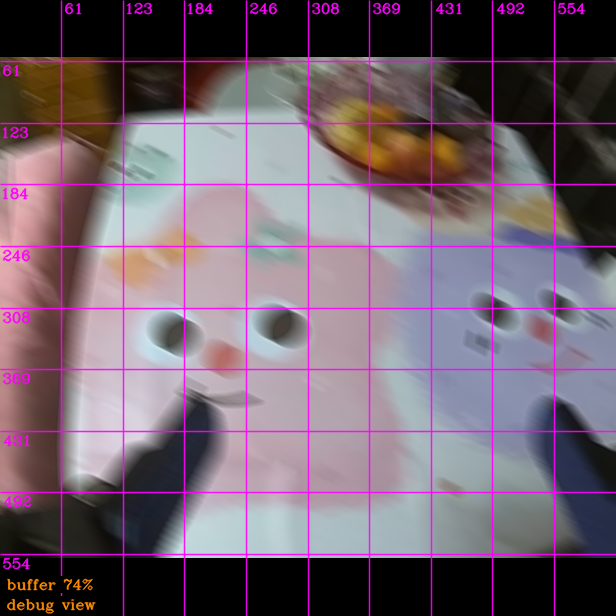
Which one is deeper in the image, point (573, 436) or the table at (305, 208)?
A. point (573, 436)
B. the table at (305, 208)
B
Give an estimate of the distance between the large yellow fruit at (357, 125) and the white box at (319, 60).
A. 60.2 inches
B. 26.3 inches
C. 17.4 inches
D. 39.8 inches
B
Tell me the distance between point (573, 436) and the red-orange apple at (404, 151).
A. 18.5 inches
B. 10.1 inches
A
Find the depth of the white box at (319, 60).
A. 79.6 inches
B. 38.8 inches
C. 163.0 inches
B
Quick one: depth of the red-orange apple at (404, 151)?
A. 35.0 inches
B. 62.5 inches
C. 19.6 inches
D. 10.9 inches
C
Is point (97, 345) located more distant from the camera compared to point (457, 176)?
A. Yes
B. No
B
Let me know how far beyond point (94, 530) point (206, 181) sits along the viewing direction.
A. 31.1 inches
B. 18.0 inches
B
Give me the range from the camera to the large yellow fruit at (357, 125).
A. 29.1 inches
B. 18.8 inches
B
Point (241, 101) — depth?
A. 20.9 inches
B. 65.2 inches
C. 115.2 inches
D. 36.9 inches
D
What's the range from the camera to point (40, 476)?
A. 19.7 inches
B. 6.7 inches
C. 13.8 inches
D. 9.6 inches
A
